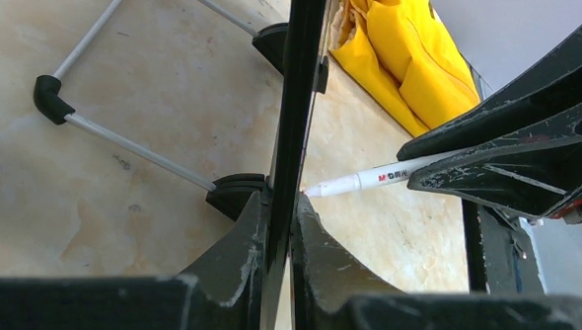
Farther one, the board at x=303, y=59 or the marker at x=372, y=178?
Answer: marker
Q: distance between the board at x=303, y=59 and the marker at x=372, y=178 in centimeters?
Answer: 14.6
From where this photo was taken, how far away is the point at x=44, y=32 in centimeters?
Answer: 21.9
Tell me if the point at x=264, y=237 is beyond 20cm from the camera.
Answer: No.
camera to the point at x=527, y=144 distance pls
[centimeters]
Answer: 19.7
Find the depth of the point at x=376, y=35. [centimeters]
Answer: 43.3
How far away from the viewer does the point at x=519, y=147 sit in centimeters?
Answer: 19.9
